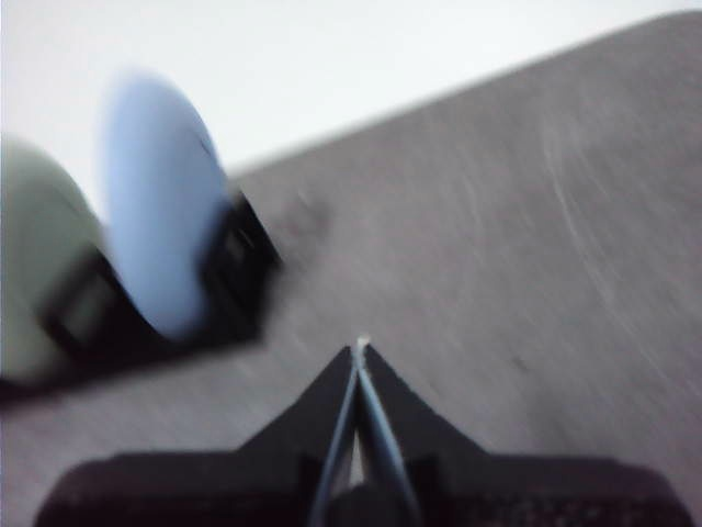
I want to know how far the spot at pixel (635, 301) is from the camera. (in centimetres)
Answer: about 30 centimetres
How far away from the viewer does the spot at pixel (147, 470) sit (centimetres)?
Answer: about 5 centimetres
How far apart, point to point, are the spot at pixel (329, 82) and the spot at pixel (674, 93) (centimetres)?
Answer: about 42 centimetres
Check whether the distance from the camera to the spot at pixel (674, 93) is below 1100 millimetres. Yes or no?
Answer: yes
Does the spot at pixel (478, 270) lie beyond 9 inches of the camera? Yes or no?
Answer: yes
